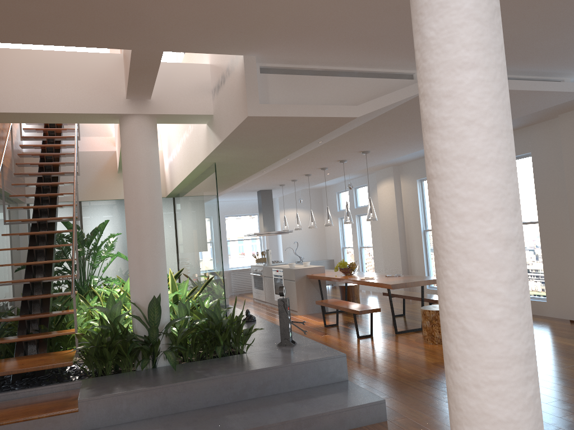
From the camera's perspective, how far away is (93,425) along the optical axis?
138 inches

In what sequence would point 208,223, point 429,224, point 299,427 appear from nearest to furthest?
point 299,427
point 208,223
point 429,224

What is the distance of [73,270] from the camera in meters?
4.51

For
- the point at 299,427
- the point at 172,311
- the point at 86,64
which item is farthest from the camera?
the point at 172,311

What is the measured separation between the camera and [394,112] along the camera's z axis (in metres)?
4.84

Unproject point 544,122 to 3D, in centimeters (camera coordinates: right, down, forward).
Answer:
(354, -127, 684)

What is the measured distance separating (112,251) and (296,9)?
21.2 ft

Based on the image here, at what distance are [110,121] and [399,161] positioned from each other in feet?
20.9

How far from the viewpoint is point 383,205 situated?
1068 cm

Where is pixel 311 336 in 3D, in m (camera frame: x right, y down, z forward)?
(0.35, 1.69, 6.93)

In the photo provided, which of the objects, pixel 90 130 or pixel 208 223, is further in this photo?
pixel 90 130

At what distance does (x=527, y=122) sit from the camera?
22.3ft

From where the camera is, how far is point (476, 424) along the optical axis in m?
0.57

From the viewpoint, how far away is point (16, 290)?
726 cm

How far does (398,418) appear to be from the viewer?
3.64 meters

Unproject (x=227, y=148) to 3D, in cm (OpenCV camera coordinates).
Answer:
(-55, -62, 463)

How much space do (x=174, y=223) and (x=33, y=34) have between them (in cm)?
590

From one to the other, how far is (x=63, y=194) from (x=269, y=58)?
151 inches

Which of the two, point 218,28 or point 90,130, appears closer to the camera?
point 218,28

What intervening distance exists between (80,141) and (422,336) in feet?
20.4

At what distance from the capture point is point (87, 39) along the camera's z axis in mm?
3075

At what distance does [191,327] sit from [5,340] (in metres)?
1.61

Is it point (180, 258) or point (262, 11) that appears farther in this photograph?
point (180, 258)
